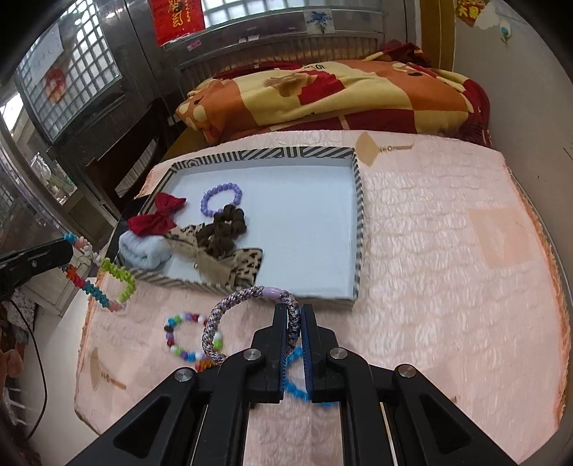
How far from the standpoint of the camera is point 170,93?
504 millimetres

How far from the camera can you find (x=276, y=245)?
259 millimetres

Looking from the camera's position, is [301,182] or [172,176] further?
[172,176]

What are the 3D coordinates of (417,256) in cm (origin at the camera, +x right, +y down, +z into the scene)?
(14.8, 0.3, 22.4)

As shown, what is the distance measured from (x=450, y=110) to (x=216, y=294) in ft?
1.588

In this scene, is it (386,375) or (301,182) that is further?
(301,182)

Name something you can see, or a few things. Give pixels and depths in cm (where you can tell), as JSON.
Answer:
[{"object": "braided grey-purple band", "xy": [247, 308]}, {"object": "pink tablecloth", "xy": [448, 251], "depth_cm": 21.9}, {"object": "multicoloured coil bracelet", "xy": [104, 278]}]

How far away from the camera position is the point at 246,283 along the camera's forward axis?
22.9 cm

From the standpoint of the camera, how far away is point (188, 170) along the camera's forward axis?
367mm

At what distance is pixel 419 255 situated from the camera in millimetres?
224

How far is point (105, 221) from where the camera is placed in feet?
5.081

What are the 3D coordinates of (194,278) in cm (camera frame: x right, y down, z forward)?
(-11.5, 3.0, 25.2)

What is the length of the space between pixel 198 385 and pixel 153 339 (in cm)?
21.3

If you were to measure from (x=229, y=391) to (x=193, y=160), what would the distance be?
0.389 meters

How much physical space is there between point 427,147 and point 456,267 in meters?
0.230

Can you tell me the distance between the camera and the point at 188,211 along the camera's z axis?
0.320m

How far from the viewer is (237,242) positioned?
270mm

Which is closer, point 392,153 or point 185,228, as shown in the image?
point 185,228
